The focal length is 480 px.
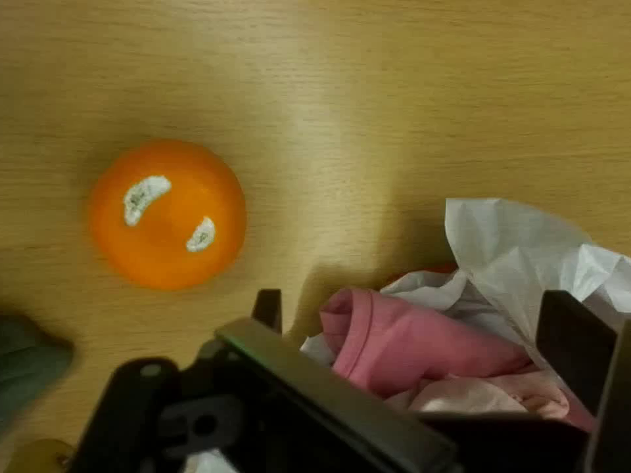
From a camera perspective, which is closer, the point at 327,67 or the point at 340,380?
the point at 340,380

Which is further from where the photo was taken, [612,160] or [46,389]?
[612,160]

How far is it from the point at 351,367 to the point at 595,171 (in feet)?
0.767

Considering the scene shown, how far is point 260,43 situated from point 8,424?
0.857ft

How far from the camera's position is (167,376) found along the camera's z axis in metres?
0.104

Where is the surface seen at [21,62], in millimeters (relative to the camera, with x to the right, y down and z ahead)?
(-148, -88, 245)

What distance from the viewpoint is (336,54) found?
28.6 cm

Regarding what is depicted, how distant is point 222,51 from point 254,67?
0.064ft

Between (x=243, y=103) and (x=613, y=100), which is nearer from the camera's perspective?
(x=243, y=103)

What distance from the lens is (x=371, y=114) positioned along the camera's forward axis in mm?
299

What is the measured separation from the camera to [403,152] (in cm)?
31.0

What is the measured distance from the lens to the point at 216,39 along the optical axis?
26.7cm

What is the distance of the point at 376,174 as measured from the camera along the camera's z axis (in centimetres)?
30.8

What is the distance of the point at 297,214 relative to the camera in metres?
0.299

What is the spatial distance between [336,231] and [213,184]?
0.343 feet

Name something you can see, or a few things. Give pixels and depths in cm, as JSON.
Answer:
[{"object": "rolled pink cloth", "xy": [424, 355], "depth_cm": 28.2}]

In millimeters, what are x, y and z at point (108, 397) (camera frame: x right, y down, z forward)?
(-41, 32, 96)

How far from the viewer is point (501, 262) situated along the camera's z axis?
0.255 meters
